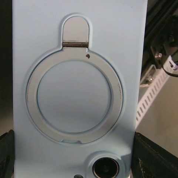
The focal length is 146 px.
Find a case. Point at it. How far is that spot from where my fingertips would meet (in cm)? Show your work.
Where the fingertips would meet: at (72, 140), depth: about 9.6 cm
Case: at (78, 74), depth: about 8.3 cm
Ahead = object depth - fingertip depth = 8.3 - 9.6 = -1.3 cm
Right of the fingertips: about 0.3 cm
Down from the fingertips: about -4.2 cm
Total distance = sqrt(ahead^2 + right^2 + down^2) = sqrt((-1.3)^2 + 0.3^2 + (-4.2)^2) = 4.4 cm
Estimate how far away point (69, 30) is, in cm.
8.0
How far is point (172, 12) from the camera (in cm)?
32.0
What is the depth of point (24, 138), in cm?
8.7
